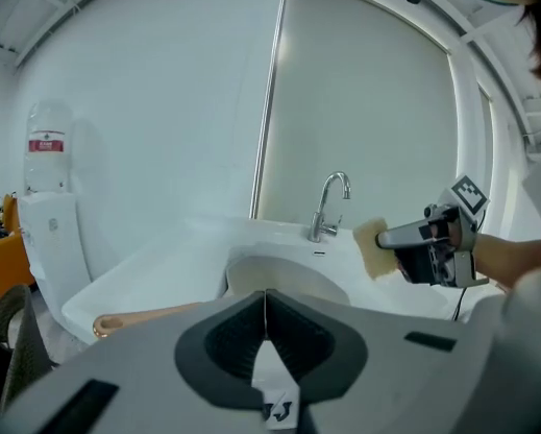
the point at column 326, row 309 observed depth (mm) = 76
depth at the point at column 403, row 247 (mm) = 186
the point at column 372, row 188 depth (from camera) (mm) = 760
point-to-point distance the point at column 206, row 226–the point at column 403, row 247 (mm) = 567
